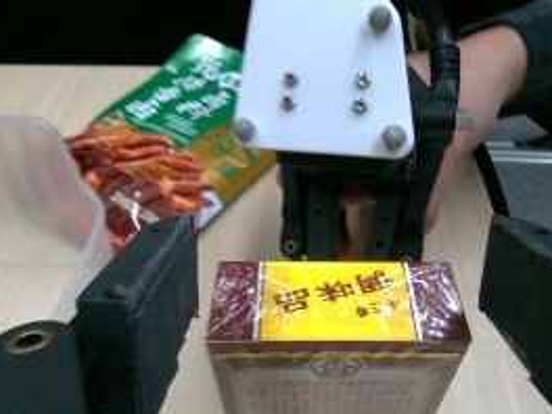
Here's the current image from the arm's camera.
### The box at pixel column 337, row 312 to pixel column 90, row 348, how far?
Straight line: 0.044 m.

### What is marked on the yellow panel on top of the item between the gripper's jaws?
It has Chinese characters printed on it in a dark colour.

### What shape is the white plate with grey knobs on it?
Roughly rectangular with rounded corners

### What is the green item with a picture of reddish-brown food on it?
It is a food packet with a picture of the food on its front.

